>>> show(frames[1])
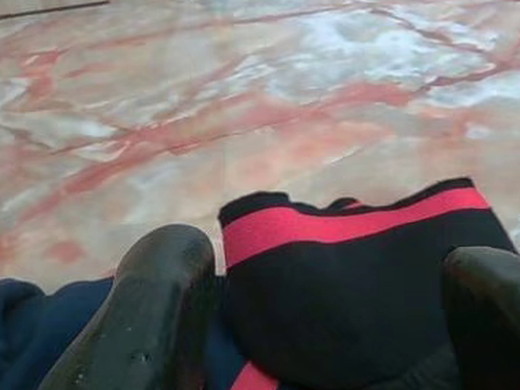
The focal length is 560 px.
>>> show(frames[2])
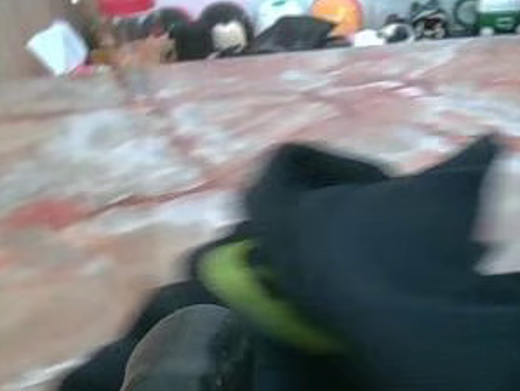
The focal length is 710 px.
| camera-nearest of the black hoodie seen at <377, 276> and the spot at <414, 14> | black hoodie seen at <377, 276> |
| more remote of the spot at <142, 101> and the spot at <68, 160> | spot at <142, 101> |
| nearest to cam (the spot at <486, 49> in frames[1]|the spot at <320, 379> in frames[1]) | spot at <320, 379> in frames[1] |
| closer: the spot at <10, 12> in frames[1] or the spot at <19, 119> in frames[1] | spot at <19, 119> in frames[1] |
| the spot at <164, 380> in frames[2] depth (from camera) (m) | 0.07 |
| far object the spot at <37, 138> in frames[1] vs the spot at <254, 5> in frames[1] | spot at <254, 5> in frames[1] |
